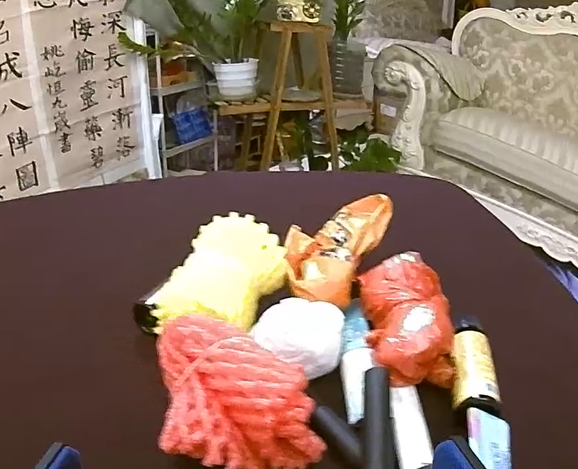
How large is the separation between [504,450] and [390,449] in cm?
5.3

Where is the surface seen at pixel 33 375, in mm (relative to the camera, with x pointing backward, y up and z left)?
(-197, -71, 139)

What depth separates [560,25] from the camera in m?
1.759

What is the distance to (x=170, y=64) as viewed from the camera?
148.0cm

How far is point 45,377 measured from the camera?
197 mm

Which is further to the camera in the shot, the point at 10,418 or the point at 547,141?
the point at 547,141

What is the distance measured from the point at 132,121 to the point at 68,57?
29.1cm

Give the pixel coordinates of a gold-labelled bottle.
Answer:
[473, 364]

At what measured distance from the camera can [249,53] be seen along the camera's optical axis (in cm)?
141.7

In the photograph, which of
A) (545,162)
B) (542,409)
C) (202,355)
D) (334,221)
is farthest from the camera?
(545,162)

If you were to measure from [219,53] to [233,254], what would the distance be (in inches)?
52.82

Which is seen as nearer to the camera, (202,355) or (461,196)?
(202,355)

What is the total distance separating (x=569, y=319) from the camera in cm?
26.9

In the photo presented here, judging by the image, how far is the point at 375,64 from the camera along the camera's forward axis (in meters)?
1.775

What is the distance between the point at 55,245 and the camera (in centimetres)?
31.8

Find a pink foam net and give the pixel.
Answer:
(228, 396)

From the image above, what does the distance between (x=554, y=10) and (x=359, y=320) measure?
2452 mm

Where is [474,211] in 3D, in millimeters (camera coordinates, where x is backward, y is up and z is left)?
(-413, 30, -186)

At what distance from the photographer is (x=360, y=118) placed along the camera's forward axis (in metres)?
2.868
